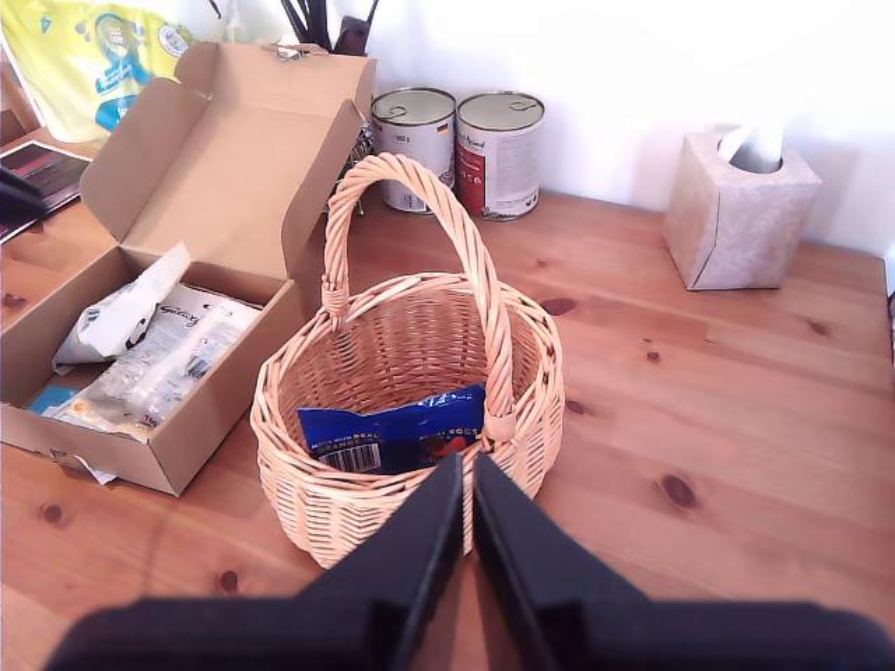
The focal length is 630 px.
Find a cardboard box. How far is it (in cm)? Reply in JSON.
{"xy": [221, 161], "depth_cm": 66.6}
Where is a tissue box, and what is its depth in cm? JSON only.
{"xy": [734, 222], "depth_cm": 60.7}
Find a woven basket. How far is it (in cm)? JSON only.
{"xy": [427, 334], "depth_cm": 51.8}
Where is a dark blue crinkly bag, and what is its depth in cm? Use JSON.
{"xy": [406, 439], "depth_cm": 37.0}
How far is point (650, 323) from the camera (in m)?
0.63
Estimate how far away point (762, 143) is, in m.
0.62
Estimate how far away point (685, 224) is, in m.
0.67
